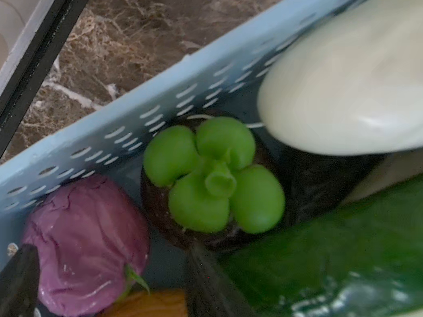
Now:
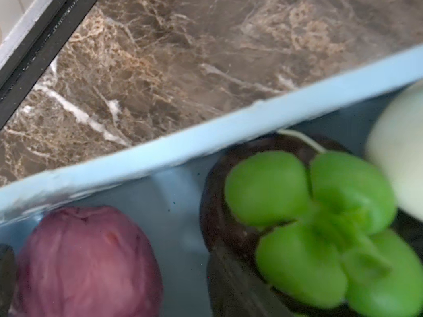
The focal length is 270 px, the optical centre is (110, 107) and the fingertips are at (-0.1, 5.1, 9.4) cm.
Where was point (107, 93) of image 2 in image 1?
[104, 79]
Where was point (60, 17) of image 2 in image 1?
[56, 25]
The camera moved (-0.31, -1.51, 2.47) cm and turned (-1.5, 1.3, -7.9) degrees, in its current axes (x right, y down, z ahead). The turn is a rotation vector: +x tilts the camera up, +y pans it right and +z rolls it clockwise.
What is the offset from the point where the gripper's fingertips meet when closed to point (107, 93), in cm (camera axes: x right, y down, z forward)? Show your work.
Match in image 1: (104, 79)
Lens distortion: small
Without the rotation = (104, 79) rotated by (1.5, -1.3, 7.9) degrees = (102, 71)
Parallax in y = 71 - 93 = -22 px
Pixels from centre = 71 - 107 = -36 px
Depth = (focal length * move down - pixels from centre * move ahead) / parallax = (270 * (-1.51) - (-36) * 2.47) / (-22) = (-407.7 - (-88.92)) / (-22) = -318.78 / (-22) = 14.5 cm
Right of the camera = (x - centre x) * depth / focal length = (107 - 110) * 14.5 / 270 = -0.2 cm
Down from the camera = (y - centre y) * depth / focal length = (93 - 107) * 14.5 / 270 = -0.8 cm
From the fingertips = (right, down, depth) - fingertips = (-0.2, -0.8, 14.5) - (-0.1, 5.1, 9.4) = (-0.1, -5.9, 5.1) cm
Between the fingers? no
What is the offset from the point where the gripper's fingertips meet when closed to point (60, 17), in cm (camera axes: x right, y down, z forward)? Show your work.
Match in image 1: (56, 25)
Lens distortion: small
Without the rotation = (56, 25) rotated by (1.5, -1.3, 7.9) degrees = (62, 10)
Parallax in y = 10 - 17 = -7 px, too small to triangulate
Depth ~ 22.1 cm
Right of the camera ~ -4.1 cm
Down from the camera ~ -6.9 cm
From the fingertips = (right, down, depth) - fingertips = (-4.1, -6.9, 22.1) - (-0.1, 5.1, 9.4) = (-4.0, -12.0, 12.7) cm
Between the fingers? no
